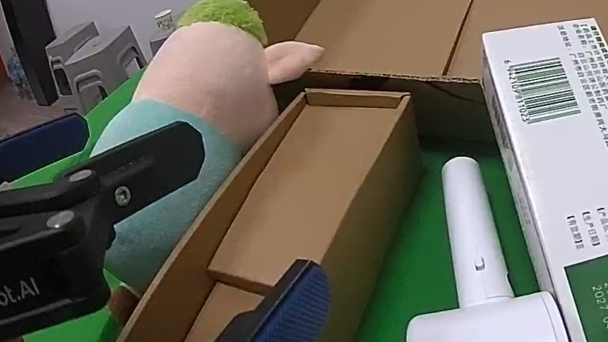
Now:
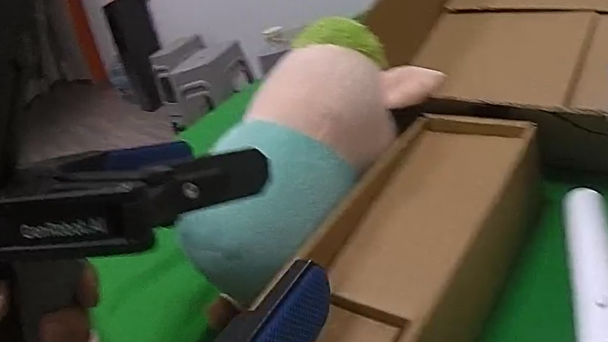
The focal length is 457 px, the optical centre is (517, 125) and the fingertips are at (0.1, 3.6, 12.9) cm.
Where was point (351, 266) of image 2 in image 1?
[239, 242]
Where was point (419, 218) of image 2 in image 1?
[299, 190]
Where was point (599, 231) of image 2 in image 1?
[476, 197]
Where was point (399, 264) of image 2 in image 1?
[282, 236]
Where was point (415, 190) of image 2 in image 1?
[297, 165]
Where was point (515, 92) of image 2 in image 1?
[394, 65]
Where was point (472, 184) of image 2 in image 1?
[351, 156]
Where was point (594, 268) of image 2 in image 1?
[472, 232]
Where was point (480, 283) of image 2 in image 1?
[362, 252]
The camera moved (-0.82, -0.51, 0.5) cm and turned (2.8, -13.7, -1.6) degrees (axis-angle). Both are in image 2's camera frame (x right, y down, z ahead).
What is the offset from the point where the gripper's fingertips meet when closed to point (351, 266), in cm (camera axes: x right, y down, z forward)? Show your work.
In image 1: (239, 242)
Lens distortion: too large to triangulate
Depth ≈ 20.4 cm
Right of the camera ≈ -8.0 cm
Down from the camera ≈ 6.9 cm
Offset = (right, down, depth) - fingertips = (-8.0, 6.9, 20.4) - (0.1, 3.6, 12.9) = (-8.1, 3.3, 7.5) cm
Between the fingers? no
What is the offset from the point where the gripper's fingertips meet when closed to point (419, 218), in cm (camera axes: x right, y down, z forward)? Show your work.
In image 1: (299, 190)
Lens distortion: too large to triangulate
Depth ≈ 22.5 cm
Right of the camera ≈ -5.0 cm
Down from the camera ≈ 4.7 cm
Offset = (right, down, depth) - fingertips = (-5.0, 4.7, 22.5) - (0.1, 3.6, 12.9) = (-5.1, 1.1, 9.6) cm
Between the fingers? no
